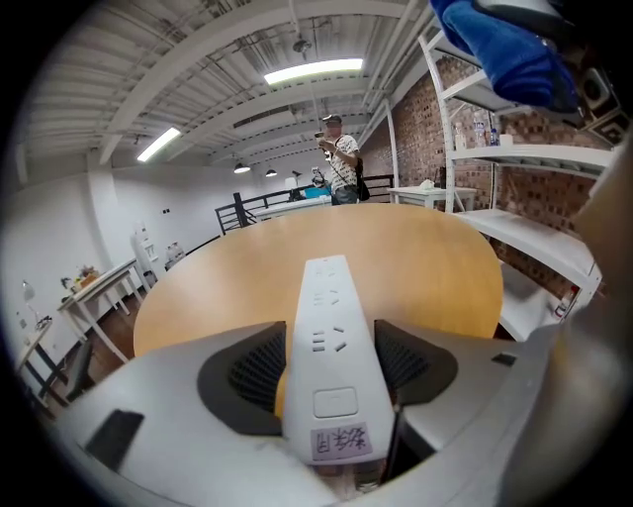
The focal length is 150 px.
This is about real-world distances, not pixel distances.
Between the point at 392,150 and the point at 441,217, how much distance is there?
11.004ft

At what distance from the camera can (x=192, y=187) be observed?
3234 mm

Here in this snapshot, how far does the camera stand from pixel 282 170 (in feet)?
16.68

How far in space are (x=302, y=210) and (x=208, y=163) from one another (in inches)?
185.80

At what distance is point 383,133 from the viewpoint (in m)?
2.96

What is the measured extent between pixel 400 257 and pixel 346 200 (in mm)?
1507

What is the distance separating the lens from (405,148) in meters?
2.35

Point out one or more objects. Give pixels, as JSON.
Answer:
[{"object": "white power strip", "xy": [328, 346]}, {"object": "cloth", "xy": [505, 50]}]

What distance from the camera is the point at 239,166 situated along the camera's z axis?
3.58 meters

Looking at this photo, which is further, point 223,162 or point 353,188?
point 223,162

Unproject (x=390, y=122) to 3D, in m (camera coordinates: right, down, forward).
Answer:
(1.393, -2.736, 2.457)

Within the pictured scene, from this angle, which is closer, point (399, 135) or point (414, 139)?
point (414, 139)

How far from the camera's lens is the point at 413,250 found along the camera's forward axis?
27.2cm

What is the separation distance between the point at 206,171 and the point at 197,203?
1092 millimetres

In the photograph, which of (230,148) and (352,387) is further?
(230,148)

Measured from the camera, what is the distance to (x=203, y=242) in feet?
12.48

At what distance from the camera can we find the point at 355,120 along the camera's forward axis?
3202mm

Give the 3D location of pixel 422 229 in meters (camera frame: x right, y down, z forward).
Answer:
(0.267, -0.057, 0.363)
